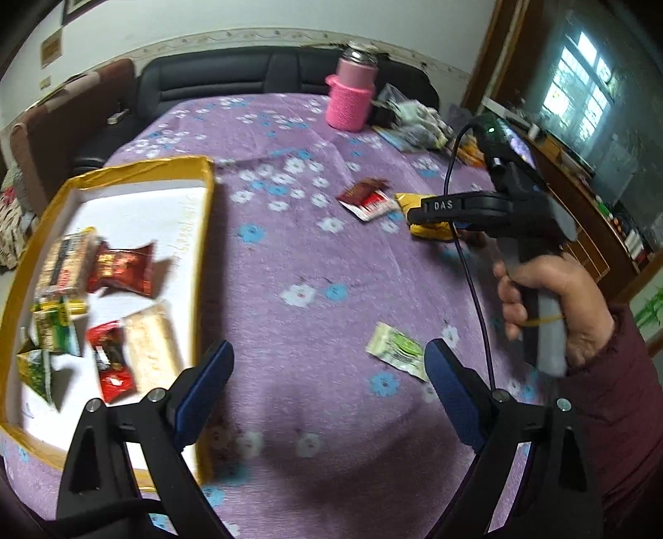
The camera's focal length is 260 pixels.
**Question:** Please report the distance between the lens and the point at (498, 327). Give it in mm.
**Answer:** 226

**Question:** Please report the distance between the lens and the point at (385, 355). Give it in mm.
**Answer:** 183

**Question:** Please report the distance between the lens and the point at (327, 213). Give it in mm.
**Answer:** 279

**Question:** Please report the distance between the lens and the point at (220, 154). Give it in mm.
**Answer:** 327

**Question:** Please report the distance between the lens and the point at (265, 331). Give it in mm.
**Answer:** 187

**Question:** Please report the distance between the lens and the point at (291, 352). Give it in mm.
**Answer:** 181

